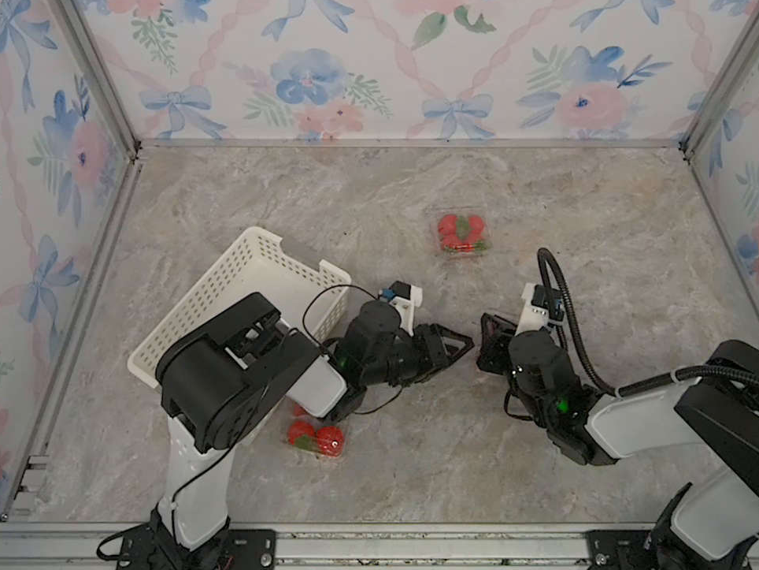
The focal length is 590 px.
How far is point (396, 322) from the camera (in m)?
0.771
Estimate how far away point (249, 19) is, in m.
1.048
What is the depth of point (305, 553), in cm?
77.8
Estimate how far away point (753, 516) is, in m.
0.541
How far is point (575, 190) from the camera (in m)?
1.167
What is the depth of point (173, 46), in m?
1.095
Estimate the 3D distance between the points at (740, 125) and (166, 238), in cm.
110.4
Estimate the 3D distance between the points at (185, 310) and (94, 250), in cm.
32.7
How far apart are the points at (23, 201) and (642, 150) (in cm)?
115.2
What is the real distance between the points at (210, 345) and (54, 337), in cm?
60.9
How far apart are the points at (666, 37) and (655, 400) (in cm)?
75.5
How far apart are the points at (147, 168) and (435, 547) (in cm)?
87.7
